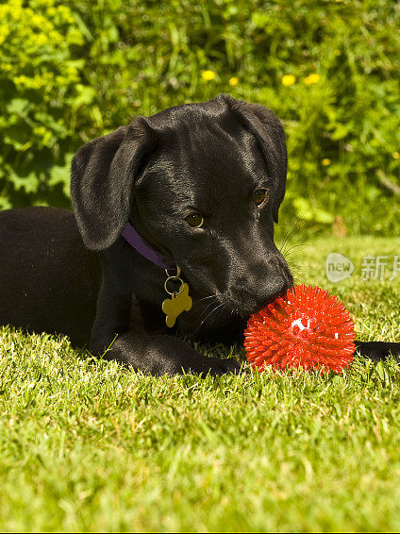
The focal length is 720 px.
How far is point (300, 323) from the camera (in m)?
2.406
